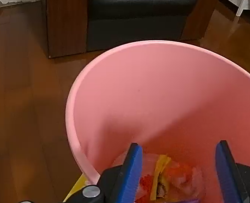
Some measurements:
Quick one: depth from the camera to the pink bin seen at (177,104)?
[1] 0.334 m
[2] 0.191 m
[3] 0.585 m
1
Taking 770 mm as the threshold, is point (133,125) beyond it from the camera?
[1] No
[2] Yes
1
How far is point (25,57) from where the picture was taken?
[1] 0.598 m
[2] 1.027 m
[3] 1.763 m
2
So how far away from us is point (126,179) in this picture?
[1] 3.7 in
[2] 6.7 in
1
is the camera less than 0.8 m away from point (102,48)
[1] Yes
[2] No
2
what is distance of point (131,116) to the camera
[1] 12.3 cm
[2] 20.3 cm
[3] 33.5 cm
3
